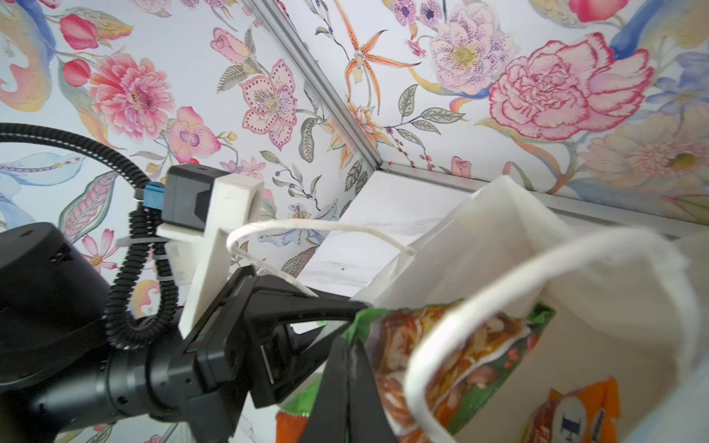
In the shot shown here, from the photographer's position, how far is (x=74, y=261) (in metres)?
0.14

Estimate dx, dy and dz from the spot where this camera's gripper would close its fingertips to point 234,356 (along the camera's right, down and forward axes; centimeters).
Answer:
(-5.8, 2.3, 3.9)

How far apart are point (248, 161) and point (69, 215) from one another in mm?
320

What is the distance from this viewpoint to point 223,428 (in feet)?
0.44

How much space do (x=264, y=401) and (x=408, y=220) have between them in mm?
433

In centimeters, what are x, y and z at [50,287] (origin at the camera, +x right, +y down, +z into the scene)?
(-15.3, 3.8, 12.9)

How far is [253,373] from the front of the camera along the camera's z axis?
0.507 feet

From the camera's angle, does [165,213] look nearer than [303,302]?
Yes

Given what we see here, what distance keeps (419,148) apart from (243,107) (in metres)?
0.40

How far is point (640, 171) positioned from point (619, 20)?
0.18 m

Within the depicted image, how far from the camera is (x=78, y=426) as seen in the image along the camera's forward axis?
0.15 metres

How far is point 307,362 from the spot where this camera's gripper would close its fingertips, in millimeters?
91

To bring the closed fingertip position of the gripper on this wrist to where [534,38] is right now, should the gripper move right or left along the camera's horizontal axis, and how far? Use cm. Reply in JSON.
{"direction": "right", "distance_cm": 21.1}

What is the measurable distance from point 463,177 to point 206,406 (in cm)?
55.0

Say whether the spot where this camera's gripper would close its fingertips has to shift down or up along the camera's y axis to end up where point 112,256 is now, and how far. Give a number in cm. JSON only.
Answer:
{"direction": "down", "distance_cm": 3.6}

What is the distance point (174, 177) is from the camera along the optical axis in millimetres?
132

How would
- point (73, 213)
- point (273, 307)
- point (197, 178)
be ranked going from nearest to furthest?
1. point (197, 178)
2. point (273, 307)
3. point (73, 213)

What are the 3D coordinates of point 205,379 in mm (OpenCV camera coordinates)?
(-71, 81, 126)

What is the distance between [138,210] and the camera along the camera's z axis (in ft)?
0.47

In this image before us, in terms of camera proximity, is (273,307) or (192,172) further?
(273,307)

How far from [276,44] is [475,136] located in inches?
17.69

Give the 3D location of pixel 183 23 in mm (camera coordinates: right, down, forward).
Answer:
(-296, -319, 454)

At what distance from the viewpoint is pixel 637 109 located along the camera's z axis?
0.861ft

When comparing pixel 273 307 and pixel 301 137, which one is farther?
pixel 301 137

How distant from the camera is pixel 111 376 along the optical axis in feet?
0.47

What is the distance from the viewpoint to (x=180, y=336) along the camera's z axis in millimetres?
153

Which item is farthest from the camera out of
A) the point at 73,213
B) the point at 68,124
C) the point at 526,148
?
the point at 73,213
